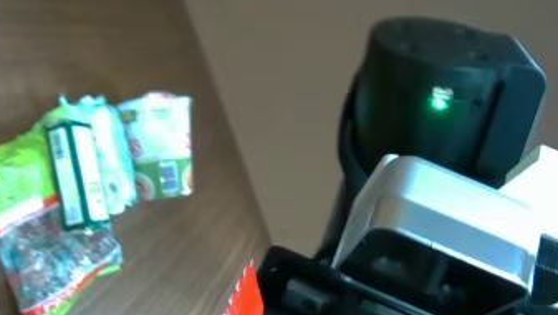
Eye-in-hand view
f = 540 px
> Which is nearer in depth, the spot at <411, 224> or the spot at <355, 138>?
spot at <411, 224>
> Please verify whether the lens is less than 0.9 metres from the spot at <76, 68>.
Yep
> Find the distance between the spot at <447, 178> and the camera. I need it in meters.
0.143
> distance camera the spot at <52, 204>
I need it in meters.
0.437
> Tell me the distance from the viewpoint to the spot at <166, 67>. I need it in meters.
0.773
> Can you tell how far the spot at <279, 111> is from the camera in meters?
0.933
